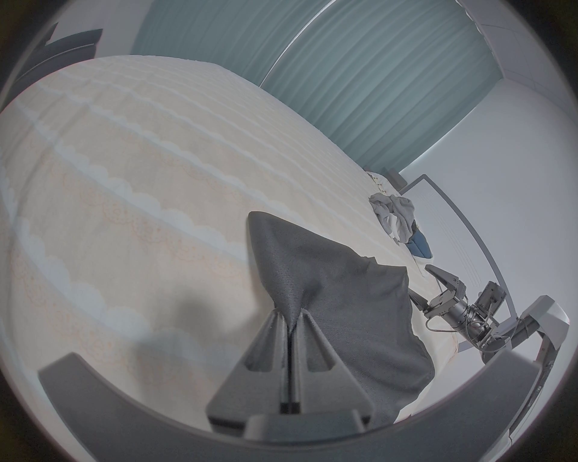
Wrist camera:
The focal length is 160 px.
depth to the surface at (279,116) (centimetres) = 50.9
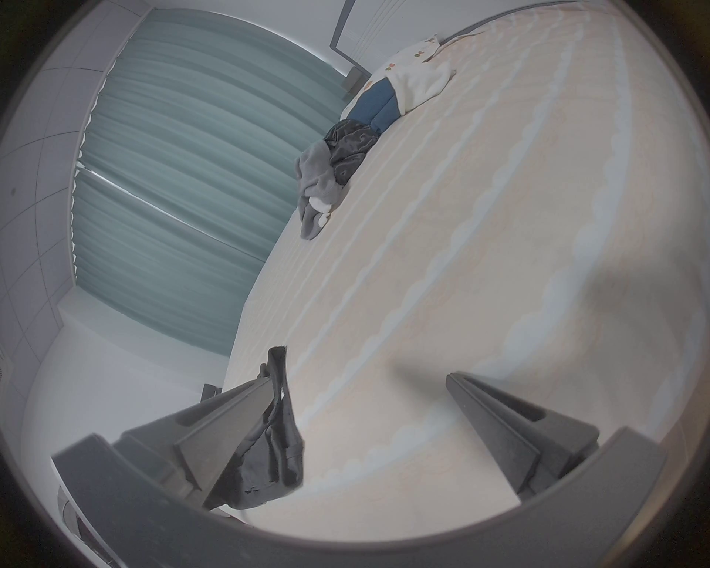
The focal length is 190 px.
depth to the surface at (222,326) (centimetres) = 197.0
